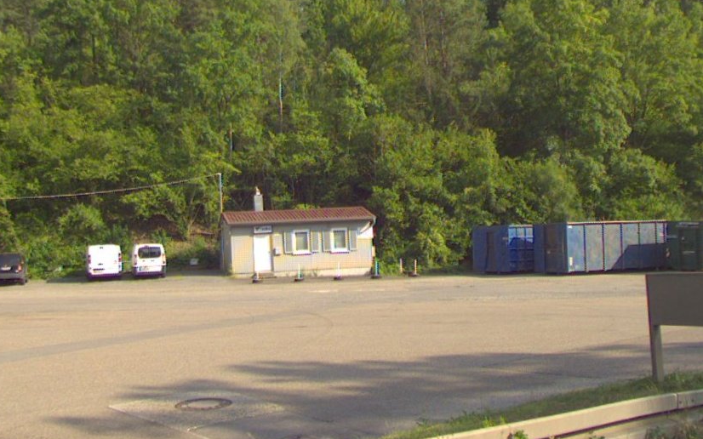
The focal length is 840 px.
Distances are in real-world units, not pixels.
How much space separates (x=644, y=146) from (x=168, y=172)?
31.6 meters

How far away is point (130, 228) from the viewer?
181 feet

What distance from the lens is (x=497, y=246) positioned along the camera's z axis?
4654cm

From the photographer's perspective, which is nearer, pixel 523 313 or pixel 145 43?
pixel 523 313

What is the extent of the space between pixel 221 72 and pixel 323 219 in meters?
13.2

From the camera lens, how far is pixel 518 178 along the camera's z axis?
54041 mm

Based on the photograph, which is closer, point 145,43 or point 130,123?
point 130,123

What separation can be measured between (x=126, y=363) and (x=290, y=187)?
44.4 metres

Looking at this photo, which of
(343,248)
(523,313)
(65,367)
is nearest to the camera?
(65,367)

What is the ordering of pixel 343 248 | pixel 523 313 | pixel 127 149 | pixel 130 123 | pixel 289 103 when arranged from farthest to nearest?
pixel 289 103 → pixel 130 123 → pixel 127 149 → pixel 343 248 → pixel 523 313

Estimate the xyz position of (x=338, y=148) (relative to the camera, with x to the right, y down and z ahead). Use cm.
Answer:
(-99, -455, 5648)

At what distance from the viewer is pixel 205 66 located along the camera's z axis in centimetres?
5455

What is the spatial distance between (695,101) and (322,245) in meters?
30.7

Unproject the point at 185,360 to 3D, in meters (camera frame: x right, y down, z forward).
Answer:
(-2.93, 2.39, 14.68)

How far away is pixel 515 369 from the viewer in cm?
1319

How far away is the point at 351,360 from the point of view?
14.5 m

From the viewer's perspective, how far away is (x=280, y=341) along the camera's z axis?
16902 millimetres

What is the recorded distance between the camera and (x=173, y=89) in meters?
60.5

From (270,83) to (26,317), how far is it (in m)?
43.6

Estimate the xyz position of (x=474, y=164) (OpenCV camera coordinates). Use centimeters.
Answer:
(754, -329, 5367)

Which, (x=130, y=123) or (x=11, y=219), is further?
(x=130, y=123)

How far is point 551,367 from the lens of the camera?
1328cm

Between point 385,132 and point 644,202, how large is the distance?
57.8 ft
